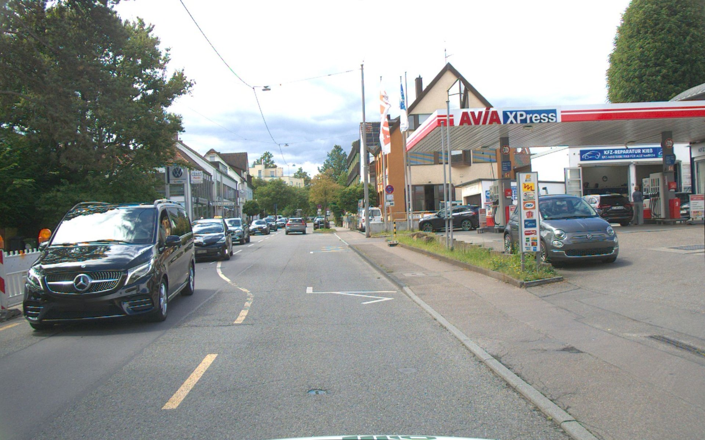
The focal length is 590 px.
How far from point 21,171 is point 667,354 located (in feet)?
103

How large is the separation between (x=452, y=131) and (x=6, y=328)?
17005 mm

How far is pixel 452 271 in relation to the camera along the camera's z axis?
14935 mm

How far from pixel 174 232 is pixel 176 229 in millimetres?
226

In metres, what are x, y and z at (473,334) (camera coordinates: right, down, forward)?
(1.51, 1.48, 7.77)

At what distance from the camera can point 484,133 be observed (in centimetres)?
2383

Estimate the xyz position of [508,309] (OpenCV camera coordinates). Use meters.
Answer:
(2.41, 1.42, 9.53)

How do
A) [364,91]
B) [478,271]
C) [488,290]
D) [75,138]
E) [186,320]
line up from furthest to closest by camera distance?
[364,91] > [75,138] > [478,271] > [488,290] > [186,320]

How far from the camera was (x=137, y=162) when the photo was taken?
98.6 ft

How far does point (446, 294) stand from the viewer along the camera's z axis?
11.3 metres

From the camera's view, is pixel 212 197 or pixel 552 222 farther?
pixel 212 197

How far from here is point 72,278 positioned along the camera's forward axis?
8534 millimetres

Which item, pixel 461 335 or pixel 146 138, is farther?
pixel 146 138

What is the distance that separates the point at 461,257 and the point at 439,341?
346 inches

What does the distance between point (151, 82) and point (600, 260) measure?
27606mm

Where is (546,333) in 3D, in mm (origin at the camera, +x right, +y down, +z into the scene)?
(2401, 1428, 7550)

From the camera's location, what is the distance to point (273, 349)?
23.2ft

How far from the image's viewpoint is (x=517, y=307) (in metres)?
9.59

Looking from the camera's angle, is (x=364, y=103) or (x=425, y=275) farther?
(x=364, y=103)

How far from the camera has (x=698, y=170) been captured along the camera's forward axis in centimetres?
2984

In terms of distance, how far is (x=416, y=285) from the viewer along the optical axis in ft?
41.4

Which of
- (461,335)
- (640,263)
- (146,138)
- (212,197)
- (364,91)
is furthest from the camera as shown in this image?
(212,197)

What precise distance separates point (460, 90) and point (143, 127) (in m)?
29.3
